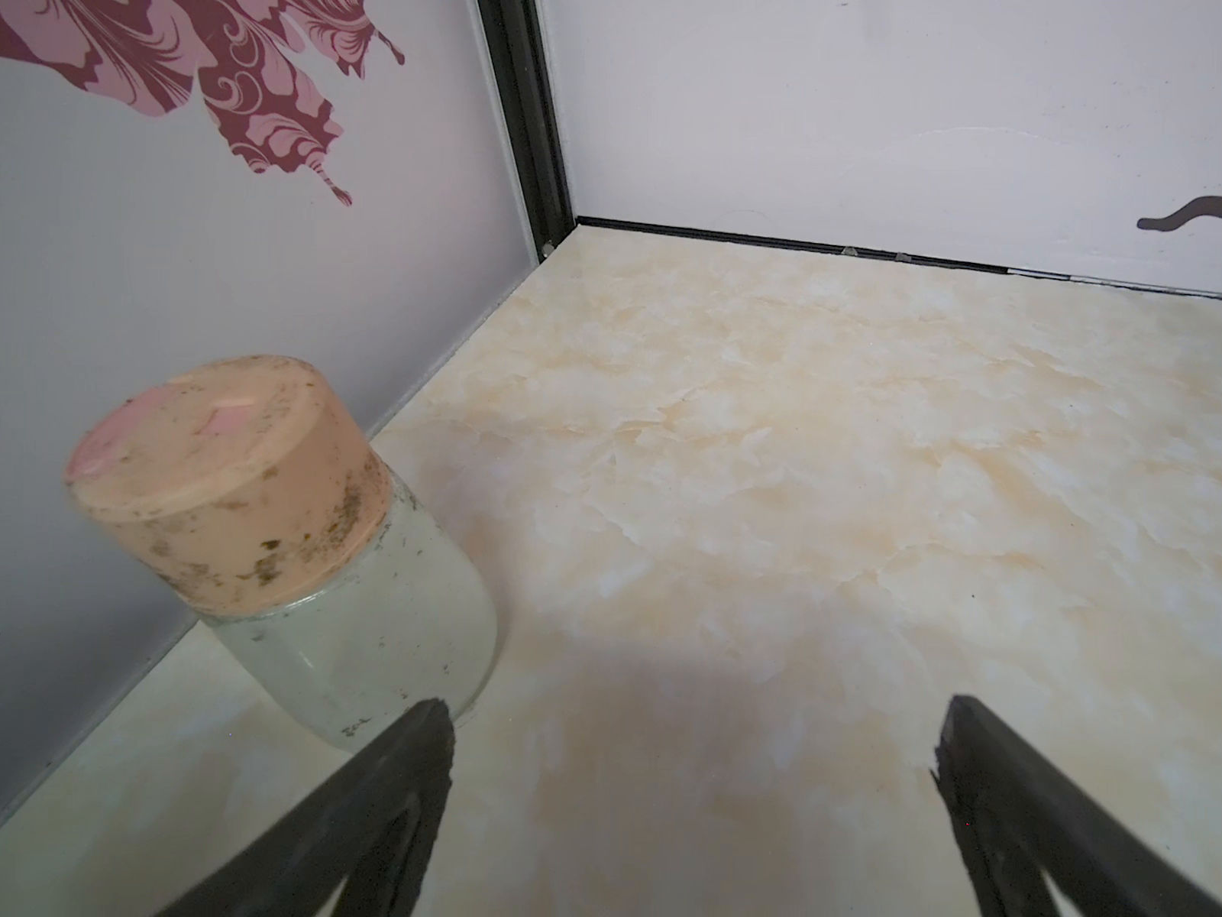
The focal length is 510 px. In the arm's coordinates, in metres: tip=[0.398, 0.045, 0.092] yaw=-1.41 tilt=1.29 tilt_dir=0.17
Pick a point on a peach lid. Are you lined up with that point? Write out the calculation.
Peach lid: at (268, 491)
Where the gripper would land if lowered vertically: (693, 832)
Gap right in the picture ≈ -0.090 m
Gap up in the picture ≈ 0.038 m
Picture right, in the arm's axes = (cos(yaw), sin(yaw)) = (cos(-1.41), sin(-1.41)) = (0.160, -0.987)
Picture up, in the arm's axes = (-sin(yaw), cos(yaw)) = (0.987, 0.160)
Move = gap right × picture right + gap up × picture up = -0.090 × (0.160, -0.987) + 0.038 × (0.987, 0.160) = (0.023, 0.095) m
Target = tip + move = (0.398, 0.045) + (0.023, 0.095) = (0.421, 0.140) m
Length of the move = √(0.023² + 0.095²) = 0.098 m
Lined up (within 0.02 m)? 0.098 ≥ 0.02, so no
